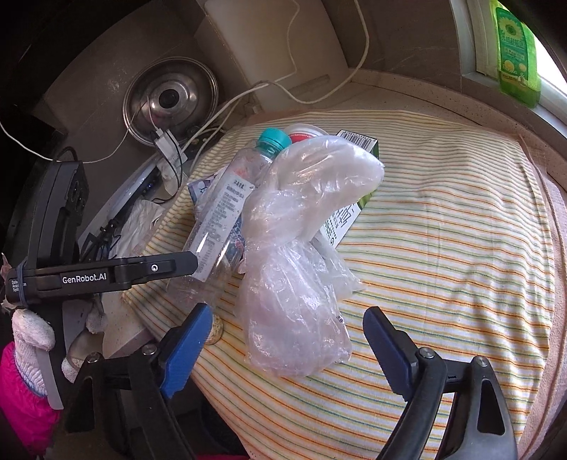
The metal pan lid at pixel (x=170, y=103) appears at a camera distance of 46.6 cm.
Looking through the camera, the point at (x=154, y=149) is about 57.7 cm away.
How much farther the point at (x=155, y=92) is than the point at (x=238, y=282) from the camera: 20.4 cm.
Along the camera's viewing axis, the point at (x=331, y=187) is 11.9 cm out.
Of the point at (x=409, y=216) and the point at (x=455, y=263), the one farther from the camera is the point at (x=409, y=216).
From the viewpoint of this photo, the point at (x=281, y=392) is 13.9 cm away.
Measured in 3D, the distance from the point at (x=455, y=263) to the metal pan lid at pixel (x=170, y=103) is 71.3 cm.
